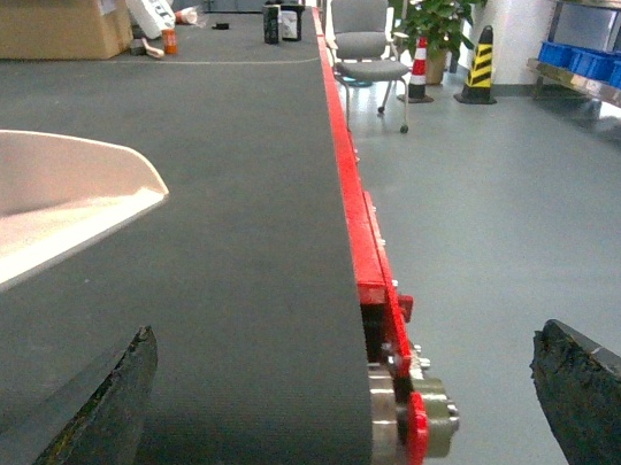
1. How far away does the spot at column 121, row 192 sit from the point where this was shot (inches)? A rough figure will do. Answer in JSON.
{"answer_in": 11}
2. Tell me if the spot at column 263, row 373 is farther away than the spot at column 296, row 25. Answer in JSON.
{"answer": false}
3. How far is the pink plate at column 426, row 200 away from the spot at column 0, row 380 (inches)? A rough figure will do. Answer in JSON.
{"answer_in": null}
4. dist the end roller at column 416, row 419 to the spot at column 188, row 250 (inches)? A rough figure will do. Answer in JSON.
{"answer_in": 13}
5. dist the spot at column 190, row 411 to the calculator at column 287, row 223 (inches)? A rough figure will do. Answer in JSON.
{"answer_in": null}
